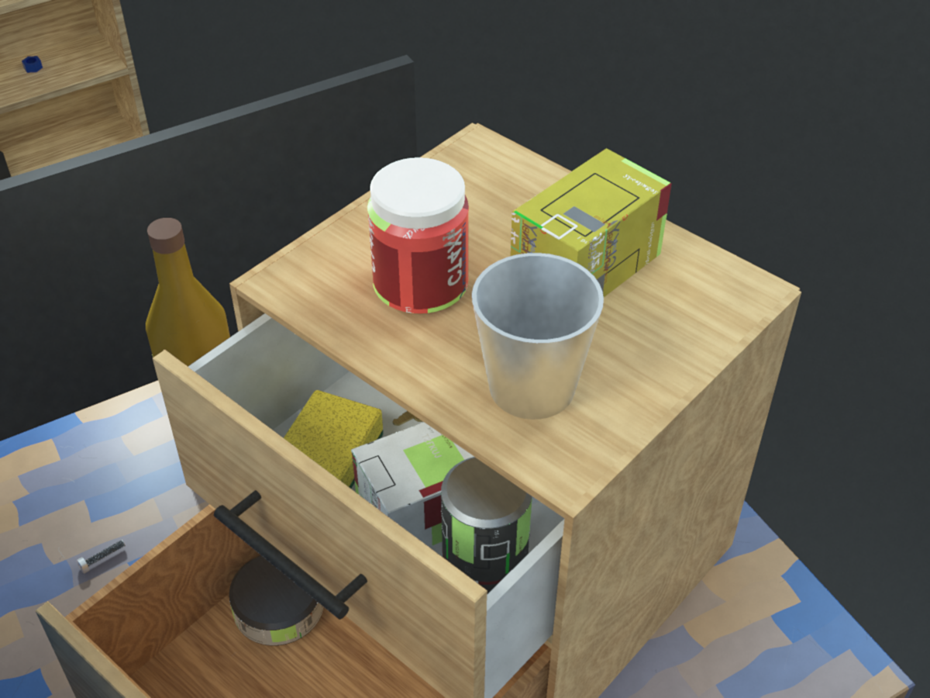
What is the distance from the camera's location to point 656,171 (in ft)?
9.617

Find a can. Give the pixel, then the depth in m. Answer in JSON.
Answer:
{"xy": [483, 522], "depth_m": 0.845}

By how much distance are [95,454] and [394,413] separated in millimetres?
386

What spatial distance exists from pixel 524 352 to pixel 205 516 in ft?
1.305

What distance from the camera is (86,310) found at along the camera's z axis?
1.568m

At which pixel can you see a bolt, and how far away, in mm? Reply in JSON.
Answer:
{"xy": [98, 556], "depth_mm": 1169}

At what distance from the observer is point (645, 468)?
859mm

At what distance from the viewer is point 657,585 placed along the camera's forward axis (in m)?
1.047

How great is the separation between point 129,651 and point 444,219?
49.5cm

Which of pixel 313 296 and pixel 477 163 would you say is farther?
pixel 477 163

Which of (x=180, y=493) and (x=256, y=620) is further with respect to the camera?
(x=180, y=493)

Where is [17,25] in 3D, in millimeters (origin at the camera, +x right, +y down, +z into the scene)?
(-1041, -753, 2790)

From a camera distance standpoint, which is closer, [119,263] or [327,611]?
[327,611]

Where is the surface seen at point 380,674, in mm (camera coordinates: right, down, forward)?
(-77, 293, 1081)

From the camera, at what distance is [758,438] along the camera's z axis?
1.067m

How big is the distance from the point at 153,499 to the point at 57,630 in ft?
0.992

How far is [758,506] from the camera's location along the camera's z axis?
7.290ft

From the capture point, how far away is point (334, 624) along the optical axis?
111.7 centimetres

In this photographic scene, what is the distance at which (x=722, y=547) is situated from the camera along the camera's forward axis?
1.167 meters
